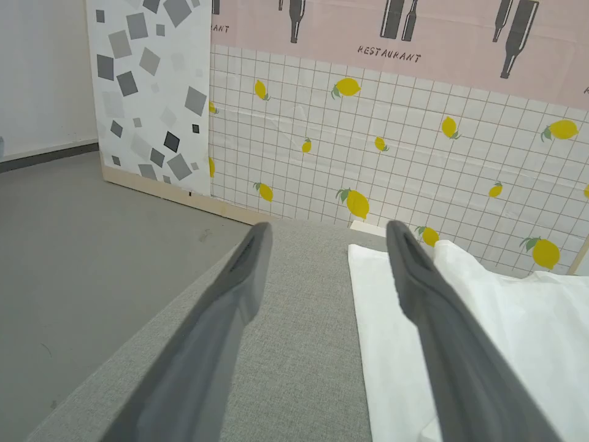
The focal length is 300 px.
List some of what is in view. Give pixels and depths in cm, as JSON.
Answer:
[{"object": "pink wall panel", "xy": [477, 37], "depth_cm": 72.3}]

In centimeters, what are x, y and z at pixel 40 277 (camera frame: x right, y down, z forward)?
(-72.1, 16.1, 89.0)

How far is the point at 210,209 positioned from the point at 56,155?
987mm

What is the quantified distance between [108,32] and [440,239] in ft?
4.541

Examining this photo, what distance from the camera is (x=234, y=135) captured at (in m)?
1.088

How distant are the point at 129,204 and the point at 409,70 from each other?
118.9cm

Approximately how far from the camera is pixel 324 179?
103.2 centimetres

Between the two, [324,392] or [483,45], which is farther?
[483,45]

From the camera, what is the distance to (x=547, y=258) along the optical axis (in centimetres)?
85.8

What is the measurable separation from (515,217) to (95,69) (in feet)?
5.115

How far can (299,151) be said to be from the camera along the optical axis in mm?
1025

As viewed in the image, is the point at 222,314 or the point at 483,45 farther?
the point at 483,45

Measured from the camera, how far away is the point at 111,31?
1091mm

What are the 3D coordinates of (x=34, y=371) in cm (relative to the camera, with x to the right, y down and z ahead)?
(-53.6, 31.0, 64.0)

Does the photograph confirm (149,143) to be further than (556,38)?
Yes

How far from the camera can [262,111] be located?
3.324 ft

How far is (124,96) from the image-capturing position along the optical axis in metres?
1.187

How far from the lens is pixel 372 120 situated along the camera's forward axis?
89.9 centimetres
